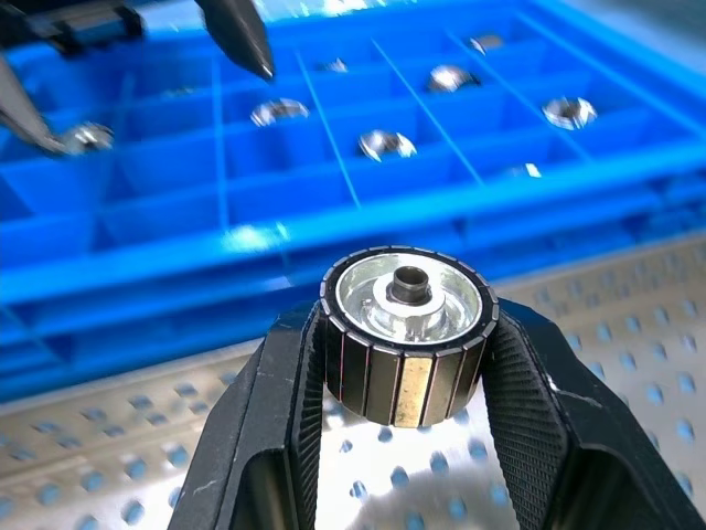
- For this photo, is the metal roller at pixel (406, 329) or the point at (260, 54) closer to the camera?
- The metal roller at pixel (406, 329)
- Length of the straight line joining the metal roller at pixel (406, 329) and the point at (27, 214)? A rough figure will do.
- 22 centimeters
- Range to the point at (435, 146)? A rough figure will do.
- 22 centimeters
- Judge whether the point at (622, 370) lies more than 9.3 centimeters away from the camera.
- Yes
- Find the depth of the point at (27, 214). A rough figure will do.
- 22 centimeters
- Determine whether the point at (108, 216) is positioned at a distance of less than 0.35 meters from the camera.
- Yes
